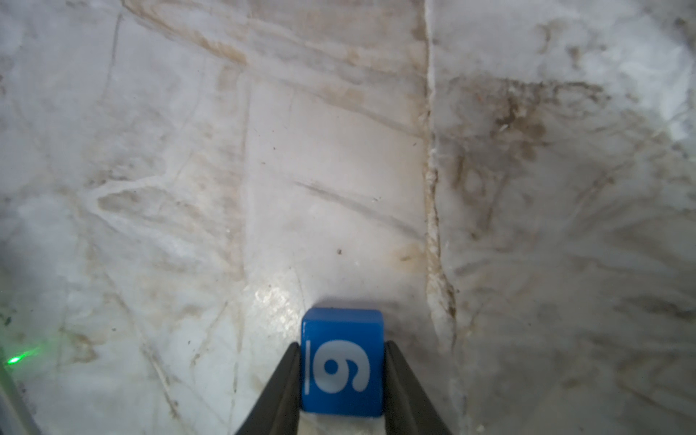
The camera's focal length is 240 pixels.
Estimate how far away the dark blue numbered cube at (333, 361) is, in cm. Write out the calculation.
Real size ≈ 2.8 cm
Edge pixels: (301, 361), (382, 363)
Size in the image = √((382 − 301)² + (363 − 361)²) = 81 px
Depth = focal length × real size ÷ size in the image = 240 × 2.8 ÷ 81 = 8.3 cm
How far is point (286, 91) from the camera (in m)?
0.110
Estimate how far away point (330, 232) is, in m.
0.104
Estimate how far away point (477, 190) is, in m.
0.099
